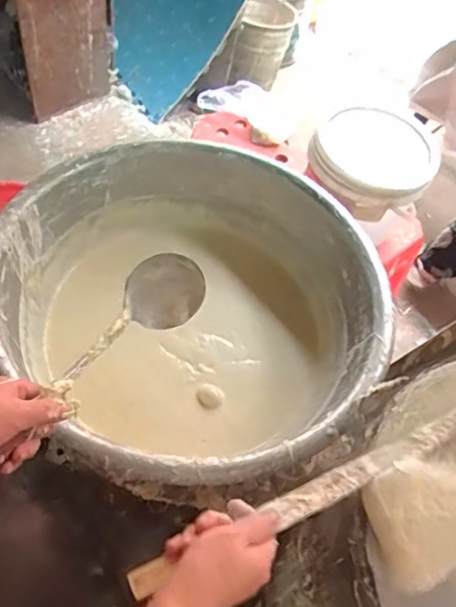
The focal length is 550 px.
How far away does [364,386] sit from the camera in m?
0.748

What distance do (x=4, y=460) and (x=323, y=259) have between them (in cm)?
67.6

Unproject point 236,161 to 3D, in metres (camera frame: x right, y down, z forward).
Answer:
(0.012, -0.248, 0.971)

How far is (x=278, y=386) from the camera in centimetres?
87.2

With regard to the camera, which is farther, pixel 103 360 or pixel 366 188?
pixel 366 188

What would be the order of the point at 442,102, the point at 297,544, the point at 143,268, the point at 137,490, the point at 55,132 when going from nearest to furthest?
the point at 143,268, the point at 297,544, the point at 137,490, the point at 442,102, the point at 55,132

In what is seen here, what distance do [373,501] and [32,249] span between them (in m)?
0.629

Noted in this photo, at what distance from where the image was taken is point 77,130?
2014 millimetres

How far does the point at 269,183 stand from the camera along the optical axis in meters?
0.987

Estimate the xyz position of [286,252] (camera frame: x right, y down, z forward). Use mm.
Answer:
(103, -92, 1018)

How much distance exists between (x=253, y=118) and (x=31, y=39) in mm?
771

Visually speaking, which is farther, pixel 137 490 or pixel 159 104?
pixel 159 104

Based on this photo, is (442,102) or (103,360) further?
(442,102)

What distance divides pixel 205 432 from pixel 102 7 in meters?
1.643

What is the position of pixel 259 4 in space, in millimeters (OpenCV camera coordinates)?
(126, -1233, 2306)

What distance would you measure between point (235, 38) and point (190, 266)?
1.648 metres

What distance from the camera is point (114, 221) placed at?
3.211 ft

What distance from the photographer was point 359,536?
0.495 meters

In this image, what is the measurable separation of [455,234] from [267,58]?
100.4cm

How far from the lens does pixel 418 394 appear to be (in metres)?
0.572

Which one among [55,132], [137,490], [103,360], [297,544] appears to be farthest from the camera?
[55,132]

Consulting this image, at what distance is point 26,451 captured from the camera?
1.541 ft

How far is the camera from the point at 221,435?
842mm
